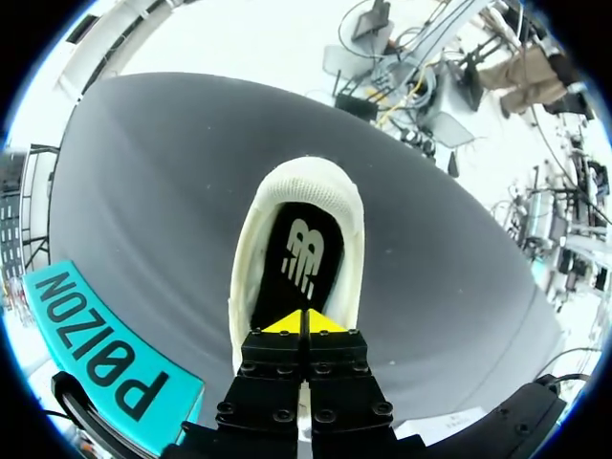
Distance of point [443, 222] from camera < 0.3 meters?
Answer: yes
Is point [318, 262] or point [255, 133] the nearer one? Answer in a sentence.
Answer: Between point [318, 262] and point [255, 133], the one that comes first in depth is point [318, 262].
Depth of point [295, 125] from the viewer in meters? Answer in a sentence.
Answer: Point [295, 125] appears at a camera distance of 0.181 meters.
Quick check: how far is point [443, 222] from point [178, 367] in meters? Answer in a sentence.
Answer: The actual distance between point [443, 222] and point [178, 367] is close to 0.415 meters.
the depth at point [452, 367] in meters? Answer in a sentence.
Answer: The estimated depth of point [452, 367] from the camera is 0.223 meters.
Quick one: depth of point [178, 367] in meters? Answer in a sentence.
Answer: Looking through the camera, point [178, 367] is about 0.213 meters away.
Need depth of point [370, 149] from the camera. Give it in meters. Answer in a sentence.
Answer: The z-distance from the camera to point [370, 149] is 0.184 meters.
